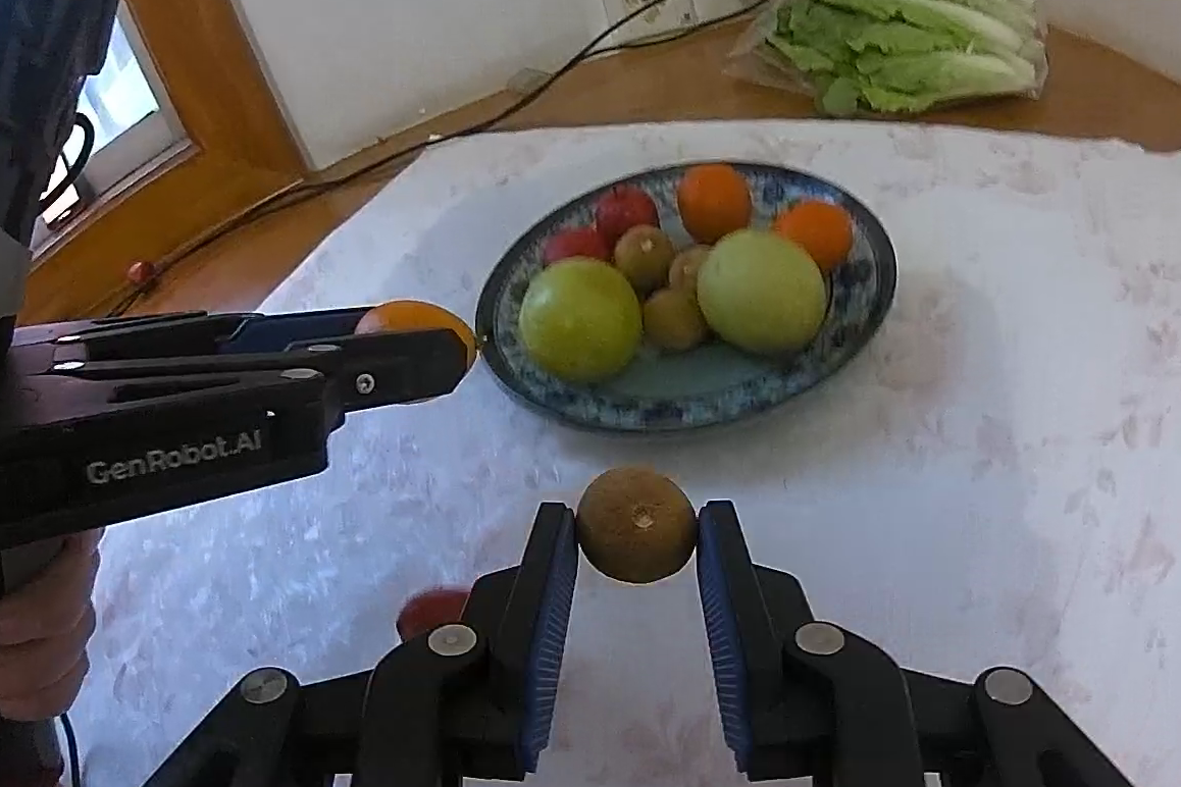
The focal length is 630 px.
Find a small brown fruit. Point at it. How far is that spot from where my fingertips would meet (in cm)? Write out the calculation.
Where the fingertips would meet: at (644, 529), depth ≈ 12.9 cm
Small brown fruit: at (636, 524), depth ≈ 11.4 cm
Forward = object depth − fingertip depth = 11.4 − 12.9 = -1.5 cm
Right of the fingertips ≈ -0.2 cm
Down from the fingertips ≈ -0.5 cm
Distance = √(forward² + right² + down²) = √((-1.5)² + (-0.2)² + (-0.5)²) = 1.6 cm
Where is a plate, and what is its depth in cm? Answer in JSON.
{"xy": [690, 405], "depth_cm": 21.8}
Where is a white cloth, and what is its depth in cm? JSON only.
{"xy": [1098, 389], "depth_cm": 18.6}
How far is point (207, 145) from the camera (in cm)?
48.0
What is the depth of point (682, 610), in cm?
17.2
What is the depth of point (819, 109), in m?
0.383
